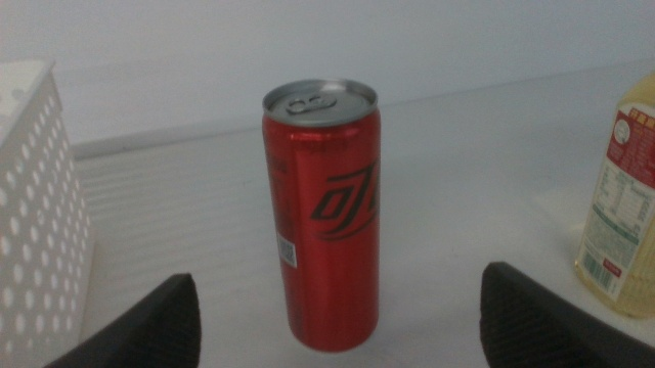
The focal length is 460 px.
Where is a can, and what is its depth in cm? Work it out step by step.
Location: (322, 221)
Edges: (274, 215), (378, 215)
Apparent size = 378 − 274 = 104 px
Physical size ≈ 5.1 cm
Depth = focal length × physical size ÷ apparent size = 460 × 5.1 ÷ 104 = 22.6 cm
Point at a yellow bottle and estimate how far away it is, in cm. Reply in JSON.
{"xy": [619, 221], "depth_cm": 27.5}
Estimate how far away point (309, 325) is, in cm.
25.5
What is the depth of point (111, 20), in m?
0.474
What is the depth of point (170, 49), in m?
0.503
